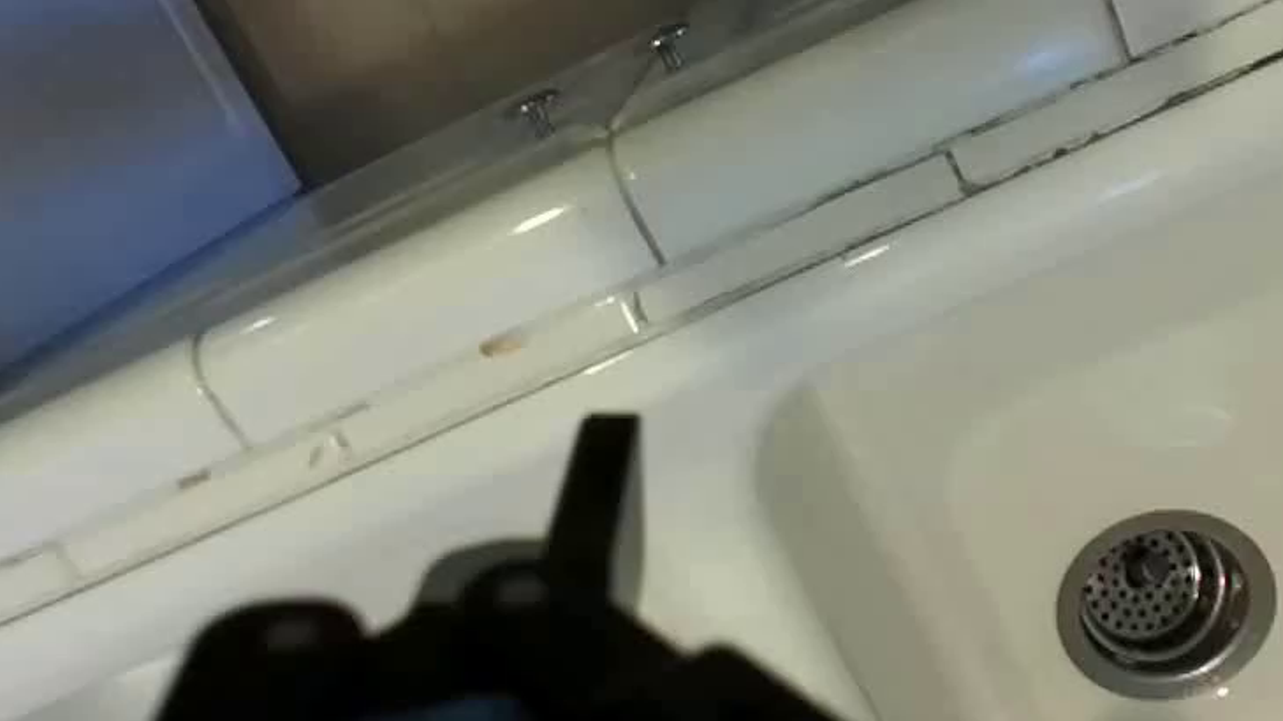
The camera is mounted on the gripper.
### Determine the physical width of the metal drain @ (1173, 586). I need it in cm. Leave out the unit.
11.3

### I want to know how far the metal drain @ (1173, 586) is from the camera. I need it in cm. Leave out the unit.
68.0

